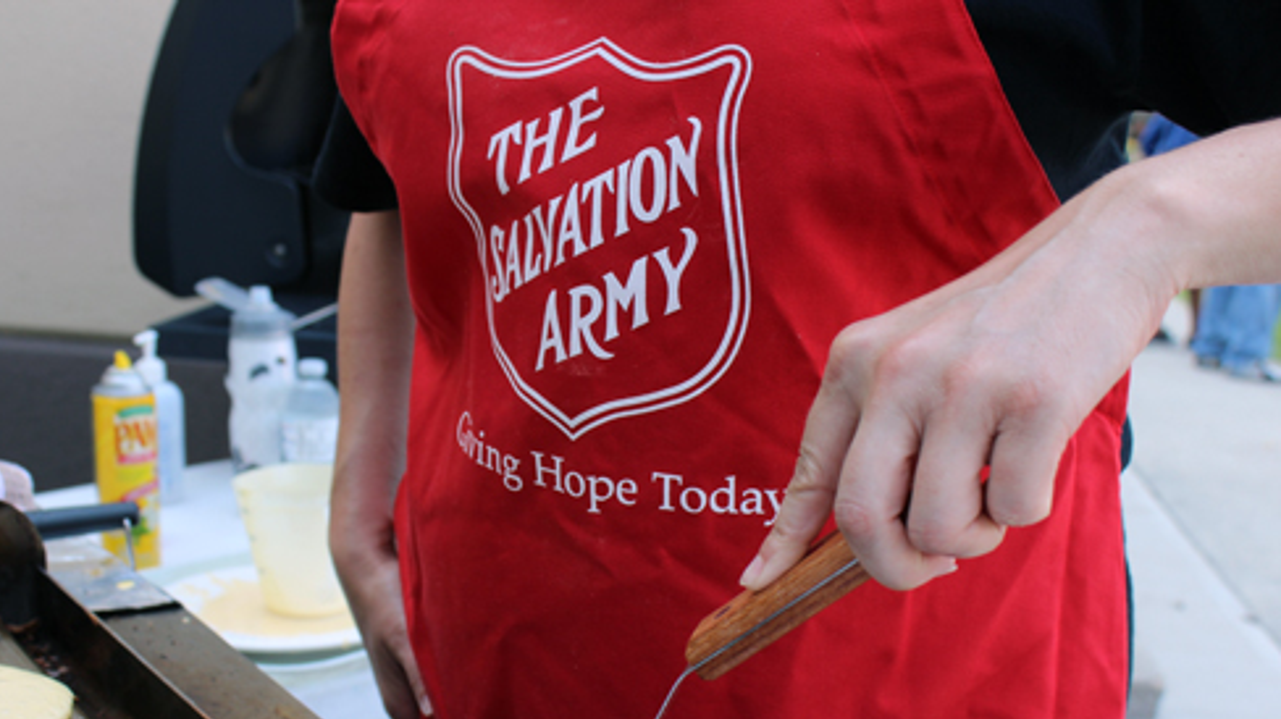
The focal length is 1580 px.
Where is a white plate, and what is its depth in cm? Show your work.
Location: (255, 620)
Edge pixels: (166, 583), (353, 649)
Apparent size = sqrt((353 - 166)^2 + (649 - 583)^2) = 198 px
Physical size: about 16.1 cm
Depth = focal length * physical size / apparent size = 1580 * 16.1 / 198 = 128.5 cm
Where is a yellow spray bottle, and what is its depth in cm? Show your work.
Location: (127, 455)
Edge pixels: (116, 355), (140, 568)
Apparent size = sqrt((140 - 116)^2 + (568 - 355)^2) = 214 px
Physical size: about 18.9 cm
Depth = focal length * physical size / apparent size = 1580 * 18.9 / 214 = 139.5 cm
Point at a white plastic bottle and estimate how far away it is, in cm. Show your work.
Location: (255, 371)
Edge pixels: (250, 289), (261, 463)
Apparent size = sqrt((261 - 250)^2 + (463 - 289)^2) = 174 px
Physical size: about 17.8 cm
Depth = focal length * physical size / apparent size = 1580 * 17.8 / 174 = 161.6 cm
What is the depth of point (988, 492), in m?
0.69
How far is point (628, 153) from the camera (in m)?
0.86
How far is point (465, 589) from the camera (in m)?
0.97
